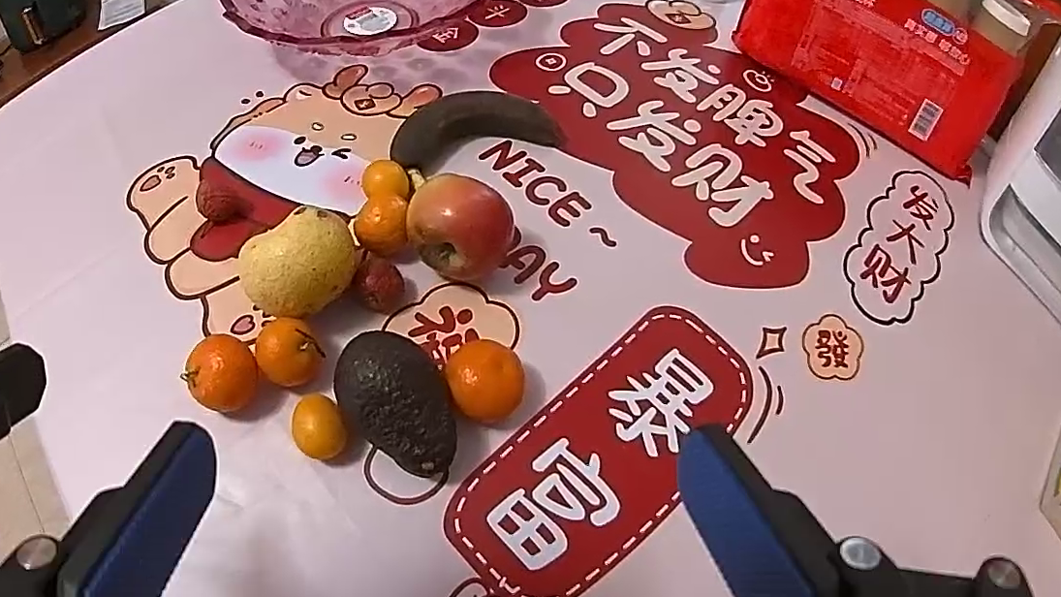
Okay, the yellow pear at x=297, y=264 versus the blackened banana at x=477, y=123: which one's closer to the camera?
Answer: yellow pear
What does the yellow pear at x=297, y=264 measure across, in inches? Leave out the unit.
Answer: 2.7
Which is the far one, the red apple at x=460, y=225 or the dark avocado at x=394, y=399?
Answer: red apple
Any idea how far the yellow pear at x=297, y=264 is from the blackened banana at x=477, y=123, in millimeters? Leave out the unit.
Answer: 197
